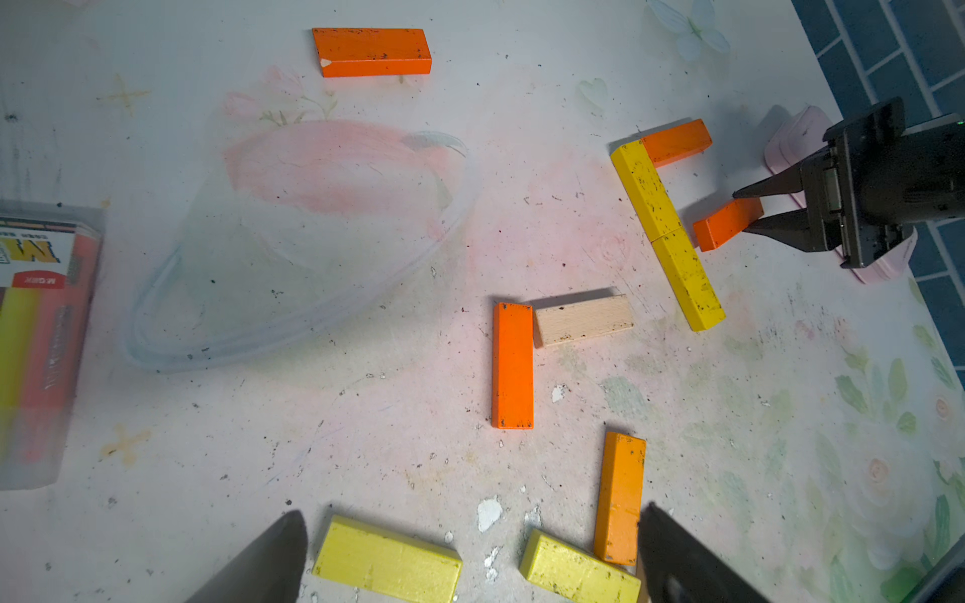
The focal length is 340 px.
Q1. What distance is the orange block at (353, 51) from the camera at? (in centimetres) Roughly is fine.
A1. 26 centimetres.

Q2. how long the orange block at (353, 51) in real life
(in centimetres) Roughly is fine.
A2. 9 centimetres.

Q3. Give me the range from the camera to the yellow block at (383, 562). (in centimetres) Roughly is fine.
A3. 21 centimetres.

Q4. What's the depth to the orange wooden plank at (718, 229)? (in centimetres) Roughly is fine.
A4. 32 centimetres.

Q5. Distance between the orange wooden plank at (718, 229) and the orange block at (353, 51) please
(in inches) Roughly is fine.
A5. 14 inches.

